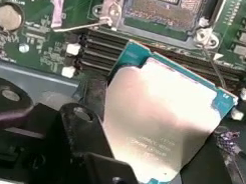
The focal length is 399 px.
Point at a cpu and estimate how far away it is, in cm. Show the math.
Position in the image: (161, 114)
Opposite edges: (106, 92), (201, 146)
Size in the image = sqrt((201 - 106)^2 + (146 - 92)^2) = 109 px
Actual size: about 4.2 cm
Depth = focal length * actual size / size in the image = 399 * 4.2 / 109 = 15.4 cm
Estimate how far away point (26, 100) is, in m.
0.104
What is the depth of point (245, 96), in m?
0.325
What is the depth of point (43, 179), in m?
0.107
